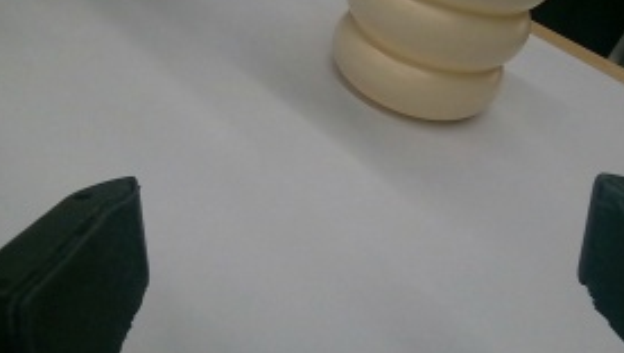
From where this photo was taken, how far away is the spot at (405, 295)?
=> Its depth is about 184 millimetres.
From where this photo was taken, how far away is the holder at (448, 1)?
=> Its depth is about 226 millimetres.
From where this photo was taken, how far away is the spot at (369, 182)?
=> Its depth is about 227 millimetres.
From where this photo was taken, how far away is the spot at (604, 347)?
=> Its depth is about 186 millimetres.
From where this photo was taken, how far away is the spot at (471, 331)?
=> Its depth is about 179 millimetres.
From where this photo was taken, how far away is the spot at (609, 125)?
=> Its depth is about 325 millimetres.
